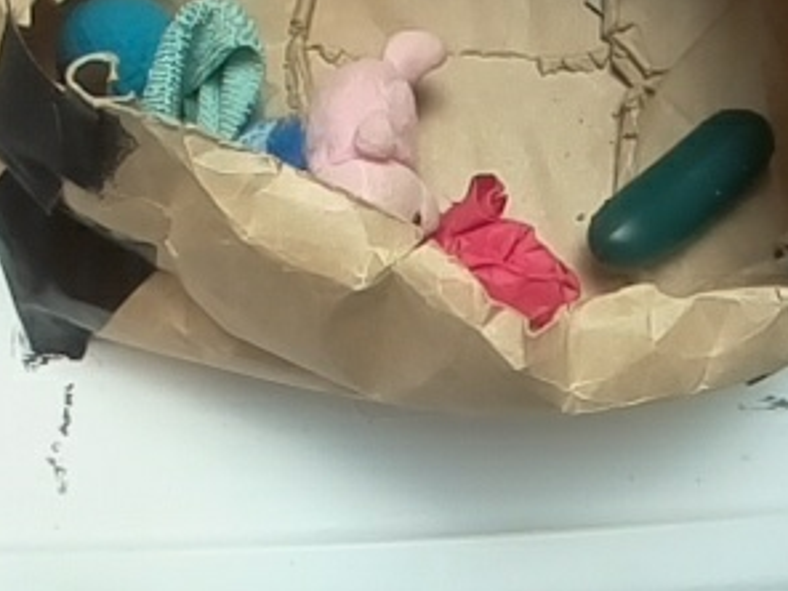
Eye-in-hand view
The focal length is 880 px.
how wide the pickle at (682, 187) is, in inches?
Best guess: 1.1 in.
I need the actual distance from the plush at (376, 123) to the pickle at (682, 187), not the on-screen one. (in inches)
~3.9 in
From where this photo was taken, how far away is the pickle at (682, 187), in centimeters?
The camera is 27.4 cm from the pickle at (682, 187).
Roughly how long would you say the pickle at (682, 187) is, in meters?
0.072 m end to end.
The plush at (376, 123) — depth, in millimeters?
Roughly 260 mm from the viewpoint.
